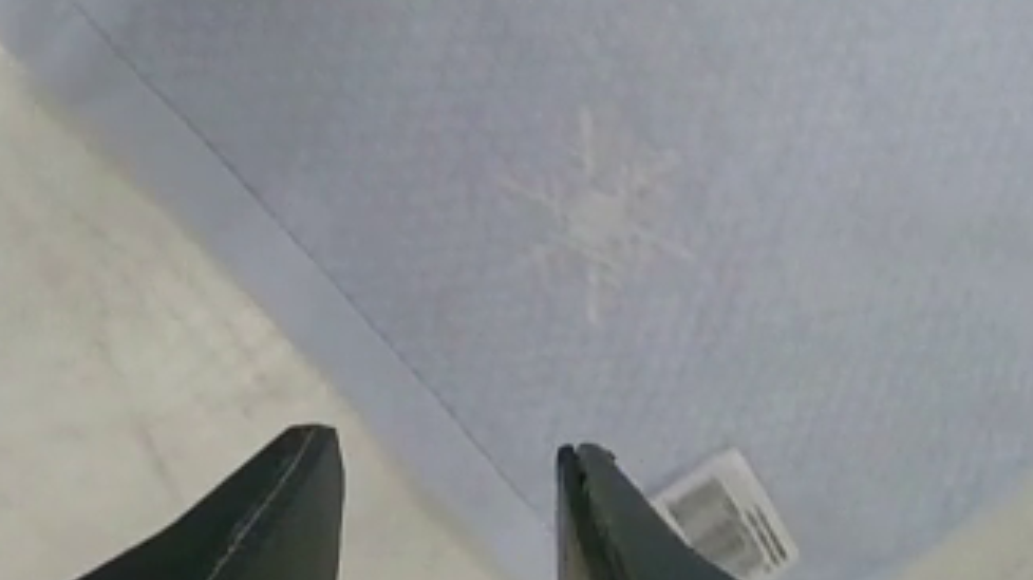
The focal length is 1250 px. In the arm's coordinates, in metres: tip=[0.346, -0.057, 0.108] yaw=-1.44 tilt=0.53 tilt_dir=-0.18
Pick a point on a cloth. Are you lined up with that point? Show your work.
Cloth: at (796, 7)
Going straight down, the gripper lands at: (378, 225)
Offset right in the picture ≈ 0.080 m
Offset up in the picture ≈ 0.039 m
Picture right, in the arm's axes = (cos(yaw), sin(yaw)) = (cos(-1.44), sin(-1.44)) = (0.130, -0.991)
Picture up, in the arm's axes = (-sin(yaw), cos(yaw)) = (0.991, 0.130)
Move = offset right * picture right + offset up * picture up = 0.080 * (0.130, -0.991) + 0.039 * (0.991, 0.130) = (0.049, -0.074) m
Target = tip + move = (0.346, -0.057) + (0.049, -0.074) = (0.395, -0.131) m
Length of the move = sqrt(0.049^2 + (-0.074)^2) = 0.089 m
Lined up (within 0.02 m)? 0.089 >= 0.02, so no
